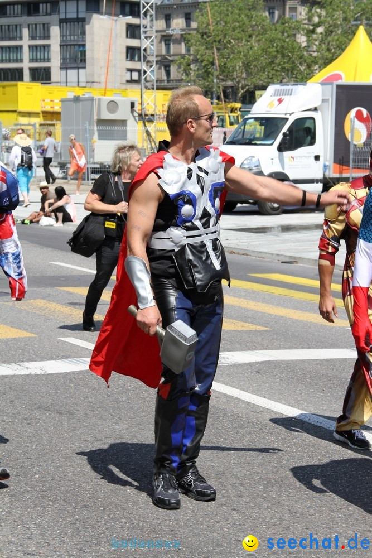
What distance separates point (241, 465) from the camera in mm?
4734

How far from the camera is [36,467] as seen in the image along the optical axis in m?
4.62

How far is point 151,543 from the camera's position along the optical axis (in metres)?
3.68

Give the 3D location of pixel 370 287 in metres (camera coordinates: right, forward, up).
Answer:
(1.02, 4.69, -0.04)

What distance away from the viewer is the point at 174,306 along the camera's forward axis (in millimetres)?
4133

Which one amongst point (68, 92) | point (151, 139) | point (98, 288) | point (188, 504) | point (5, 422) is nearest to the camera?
point (188, 504)

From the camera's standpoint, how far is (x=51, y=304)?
998cm

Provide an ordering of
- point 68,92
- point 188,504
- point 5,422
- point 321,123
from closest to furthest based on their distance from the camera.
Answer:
point 188,504 < point 5,422 < point 321,123 < point 68,92

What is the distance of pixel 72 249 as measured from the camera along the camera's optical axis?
845cm

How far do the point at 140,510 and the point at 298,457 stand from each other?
1.21 metres

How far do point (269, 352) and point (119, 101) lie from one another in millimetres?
26287

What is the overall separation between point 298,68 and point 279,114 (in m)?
56.5

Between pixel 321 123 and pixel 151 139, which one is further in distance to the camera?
pixel 151 139

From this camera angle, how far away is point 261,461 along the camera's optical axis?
4.82 metres

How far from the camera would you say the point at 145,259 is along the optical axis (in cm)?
405

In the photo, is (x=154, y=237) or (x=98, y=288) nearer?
(x=154, y=237)

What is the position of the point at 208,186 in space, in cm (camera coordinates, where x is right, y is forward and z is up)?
(11, 423, 46)

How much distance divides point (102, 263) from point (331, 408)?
10.6ft

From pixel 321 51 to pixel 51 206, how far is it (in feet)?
197

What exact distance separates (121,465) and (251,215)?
693 inches

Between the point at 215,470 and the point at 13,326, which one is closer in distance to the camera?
the point at 215,470

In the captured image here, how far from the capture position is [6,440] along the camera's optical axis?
16.6 feet

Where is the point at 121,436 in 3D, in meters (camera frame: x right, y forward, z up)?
(-0.39, 5.18, -0.96)
